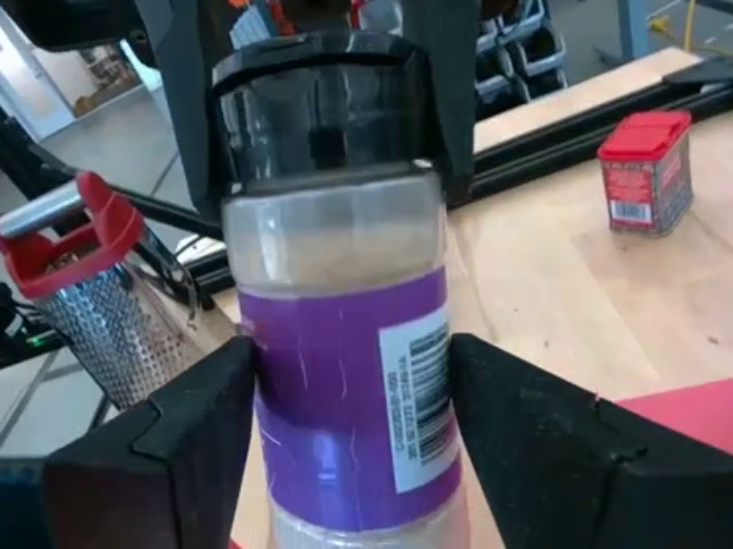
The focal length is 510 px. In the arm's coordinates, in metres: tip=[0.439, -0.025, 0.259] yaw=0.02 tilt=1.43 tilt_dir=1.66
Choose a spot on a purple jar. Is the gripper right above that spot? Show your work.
Purple jar: pixel (336, 359)
Going straight down, the gripper lands at: (349, 353)
Error right in the picture ≈ 0.002 m
Error up in the picture ≈ -0.015 m
Picture right, in the arm's axes = (cos(yaw), sin(yaw)) = (cos(0.02), sin(0.02)) = (1.000, 0.020)
Picture up, in the arm's axes = (-sin(yaw), cos(yaw)) = (-0.020, 1.000)
Move = error right × picture right + error up × picture up = 0.002 × (1.000, 0.020) + (-0.015) × (-0.020, 1.000) = (0.002, -0.015) m
New position = tip + move = (0.439, -0.025) + (0.002, -0.015) = (0.441, -0.040) m
Distance to move = √(0.002² + (-0.015)²) = 0.015 m
Lined up (within 0.02 m)? 0.015 < 0.02, so yes
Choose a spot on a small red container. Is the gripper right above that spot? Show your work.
Small red container: pixel (648, 168)
Going straight down, the gripper lands at: (349, 353)
Error right in the picture ≈ 0.206 m
Error up in the picture ≈ 0.286 m
Picture right, in the arm's axes = (cos(yaw), sin(yaw)) = (cos(0.02), sin(0.02)) = (1.000, 0.020)
Picture up, in the arm's axes = (-sin(yaw), cos(yaw)) = (-0.020, 1.000)
Move = error right × picture right + error up × picture up = 0.206 × (1.000, 0.020) + 0.286 × (-0.020, 1.000) = (0.200, 0.290) m
New position = tip + move = (0.439, -0.025) + (0.200, 0.290) = (0.639, 0.265) m
Distance to move = √(0.200² + 0.290²) = 0.352 m
Lined up (within 0.02 m)? 0.352 ≥ 0.02, so no
